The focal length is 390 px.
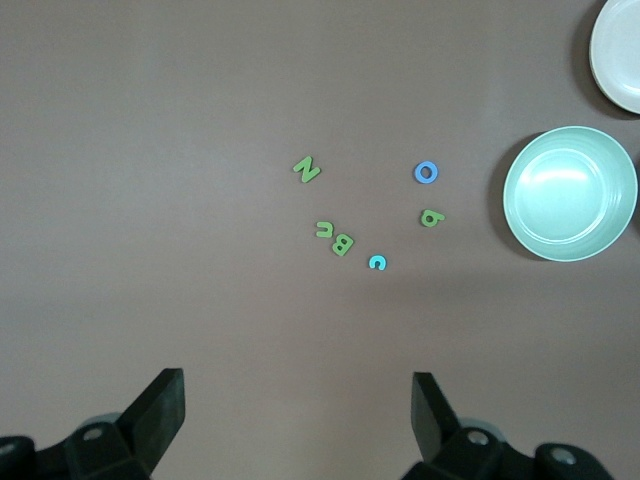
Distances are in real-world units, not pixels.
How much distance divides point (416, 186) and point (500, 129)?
151 mm

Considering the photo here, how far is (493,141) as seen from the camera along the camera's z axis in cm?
58.2

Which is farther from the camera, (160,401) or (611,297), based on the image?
(611,297)

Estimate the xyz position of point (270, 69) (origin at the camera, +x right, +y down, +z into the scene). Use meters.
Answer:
(-0.078, -0.258, 0.570)

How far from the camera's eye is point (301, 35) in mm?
565

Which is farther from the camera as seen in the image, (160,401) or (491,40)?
(491,40)

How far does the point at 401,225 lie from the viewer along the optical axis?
1.955ft

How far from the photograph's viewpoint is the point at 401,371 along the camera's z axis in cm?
62.1

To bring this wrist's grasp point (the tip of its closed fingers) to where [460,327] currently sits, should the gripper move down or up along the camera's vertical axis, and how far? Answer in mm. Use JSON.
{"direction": "down", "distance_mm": 70}

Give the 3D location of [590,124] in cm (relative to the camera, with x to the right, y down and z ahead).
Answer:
(40.3, -18.1, 57.8)

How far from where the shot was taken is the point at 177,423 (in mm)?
145

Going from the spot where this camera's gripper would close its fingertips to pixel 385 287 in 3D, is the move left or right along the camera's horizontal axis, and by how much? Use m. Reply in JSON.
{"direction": "right", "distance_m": 0.108}

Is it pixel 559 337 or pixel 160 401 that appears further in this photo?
pixel 559 337

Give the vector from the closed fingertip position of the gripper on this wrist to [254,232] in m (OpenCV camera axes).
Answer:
(-0.095, -0.080, 0.433)

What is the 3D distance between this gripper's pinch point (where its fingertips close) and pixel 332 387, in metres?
0.490

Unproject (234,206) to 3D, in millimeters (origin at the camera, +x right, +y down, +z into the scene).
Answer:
(-135, -58, 592)

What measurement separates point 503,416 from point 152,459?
653 millimetres

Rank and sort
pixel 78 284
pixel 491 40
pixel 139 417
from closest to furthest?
pixel 139 417 → pixel 491 40 → pixel 78 284

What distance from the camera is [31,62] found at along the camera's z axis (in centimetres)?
56.7

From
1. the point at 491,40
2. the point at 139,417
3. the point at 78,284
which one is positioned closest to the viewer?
the point at 139,417

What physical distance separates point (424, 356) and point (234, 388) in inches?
12.20

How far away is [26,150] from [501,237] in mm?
737

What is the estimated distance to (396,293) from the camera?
608mm

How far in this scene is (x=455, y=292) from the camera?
1.993 ft

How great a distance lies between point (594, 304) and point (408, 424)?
0.353 meters

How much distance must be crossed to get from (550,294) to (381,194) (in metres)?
0.312

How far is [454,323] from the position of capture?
613 mm
